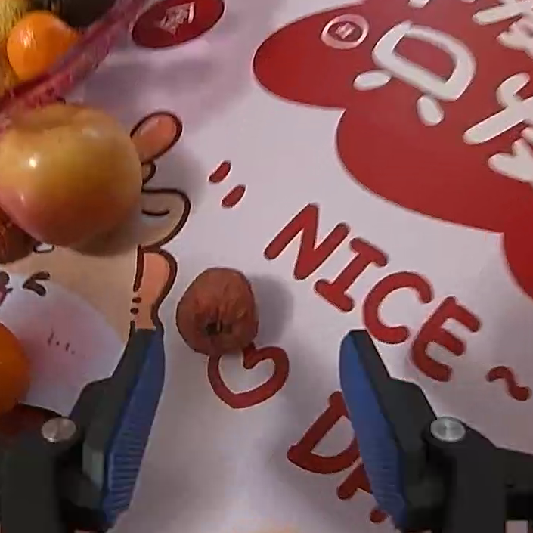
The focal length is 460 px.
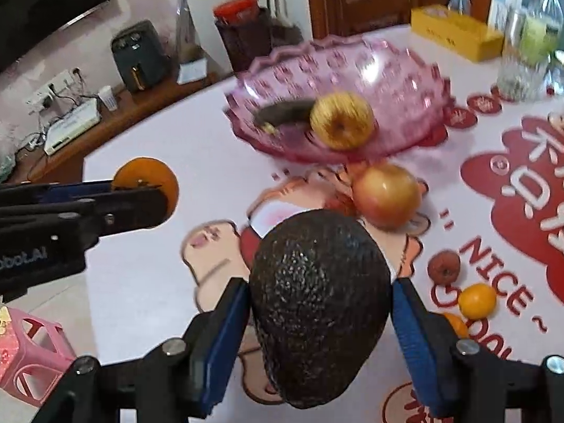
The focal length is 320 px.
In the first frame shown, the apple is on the left.
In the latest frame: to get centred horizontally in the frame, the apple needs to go left.
